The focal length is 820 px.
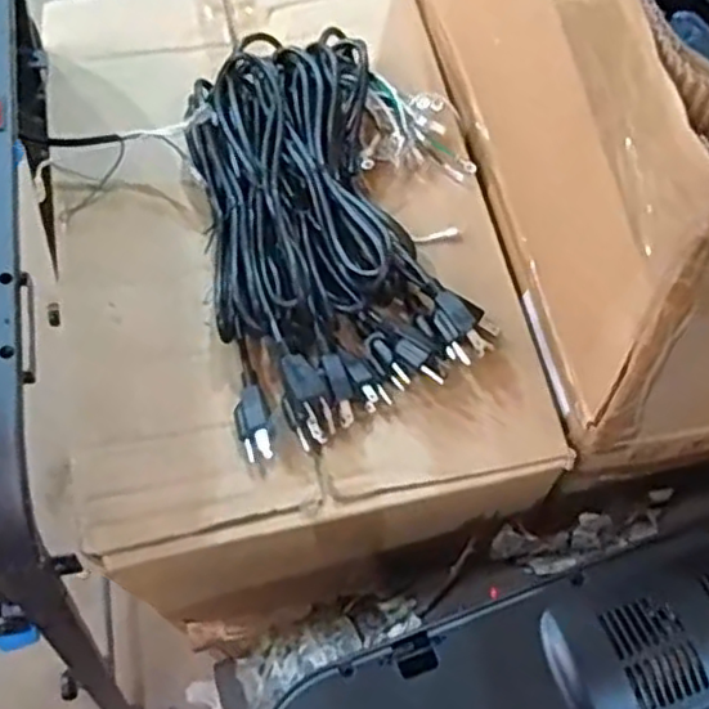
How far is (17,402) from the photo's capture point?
0.471m

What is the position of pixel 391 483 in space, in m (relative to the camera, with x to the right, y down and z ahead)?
(0.026, 0.088, 0.566)

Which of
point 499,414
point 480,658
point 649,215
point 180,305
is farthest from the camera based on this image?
point 180,305

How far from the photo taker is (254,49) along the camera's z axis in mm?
695

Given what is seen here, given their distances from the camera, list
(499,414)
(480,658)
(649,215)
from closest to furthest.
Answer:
1. (649,215)
2. (480,658)
3. (499,414)

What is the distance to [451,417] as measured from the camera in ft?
1.925

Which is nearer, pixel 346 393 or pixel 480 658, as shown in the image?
pixel 480 658

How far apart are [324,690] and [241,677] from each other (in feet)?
0.260

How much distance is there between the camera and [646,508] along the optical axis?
60.5 cm

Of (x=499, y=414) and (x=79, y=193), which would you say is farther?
(x=79, y=193)

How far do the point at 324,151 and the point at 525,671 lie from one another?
1.324 feet

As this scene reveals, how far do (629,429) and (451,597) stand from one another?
0.175 metres

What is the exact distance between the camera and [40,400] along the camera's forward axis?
1.953 ft

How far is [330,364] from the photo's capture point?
1.950 feet

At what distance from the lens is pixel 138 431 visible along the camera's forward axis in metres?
0.594

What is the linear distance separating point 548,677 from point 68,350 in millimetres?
405

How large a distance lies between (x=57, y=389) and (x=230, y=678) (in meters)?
0.240

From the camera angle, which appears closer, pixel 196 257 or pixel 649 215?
pixel 649 215

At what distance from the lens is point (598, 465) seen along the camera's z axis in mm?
581

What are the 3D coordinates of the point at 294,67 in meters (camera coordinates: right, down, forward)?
(-0.049, -0.234, 0.675)

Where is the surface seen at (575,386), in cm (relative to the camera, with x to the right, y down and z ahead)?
(15.0, 2.2, 55.9)

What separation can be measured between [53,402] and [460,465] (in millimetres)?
294

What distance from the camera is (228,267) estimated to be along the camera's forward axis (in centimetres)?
62.0
